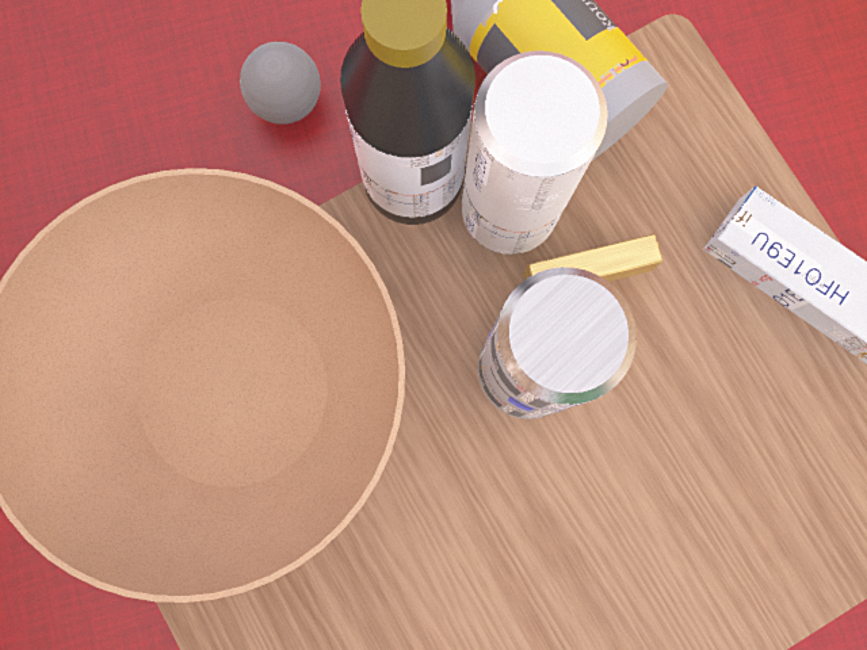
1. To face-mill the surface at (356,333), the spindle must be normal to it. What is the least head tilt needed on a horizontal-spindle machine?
35 degrees
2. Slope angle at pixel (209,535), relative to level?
54 degrees
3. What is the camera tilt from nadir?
9 degrees
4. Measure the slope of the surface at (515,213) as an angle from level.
90 degrees
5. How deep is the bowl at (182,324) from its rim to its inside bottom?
8.1 centimeters
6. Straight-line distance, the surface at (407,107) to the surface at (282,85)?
13.1 centimeters
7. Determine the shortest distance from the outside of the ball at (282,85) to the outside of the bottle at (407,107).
3.5 centimeters
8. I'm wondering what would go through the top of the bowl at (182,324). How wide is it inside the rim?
18.1 centimeters
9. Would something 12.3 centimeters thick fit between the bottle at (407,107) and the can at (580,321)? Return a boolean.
False
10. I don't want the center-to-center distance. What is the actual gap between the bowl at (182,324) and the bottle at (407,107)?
3.2 centimeters
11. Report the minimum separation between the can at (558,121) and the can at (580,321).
3.7 centimeters
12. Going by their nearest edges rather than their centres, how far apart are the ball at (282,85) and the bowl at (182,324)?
6.5 centimeters
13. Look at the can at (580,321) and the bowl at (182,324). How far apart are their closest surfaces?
3.7 centimeters
